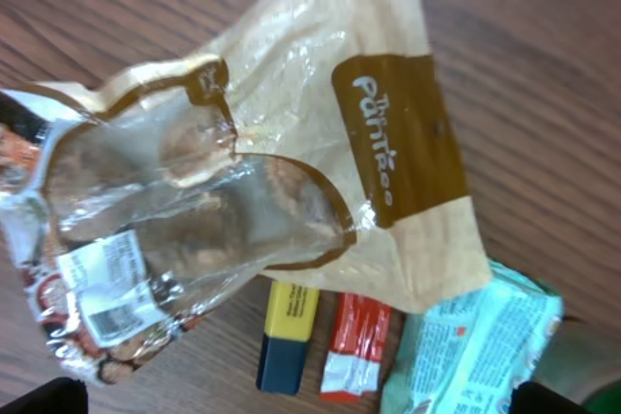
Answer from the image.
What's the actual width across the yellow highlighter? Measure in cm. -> ~2.4 centimeters.
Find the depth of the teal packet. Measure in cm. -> ~22.5 centimeters.
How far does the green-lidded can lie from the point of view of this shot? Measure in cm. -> ~20.6 centimeters.
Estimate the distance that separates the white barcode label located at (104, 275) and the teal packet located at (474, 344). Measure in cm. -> ~18.3 centimeters.
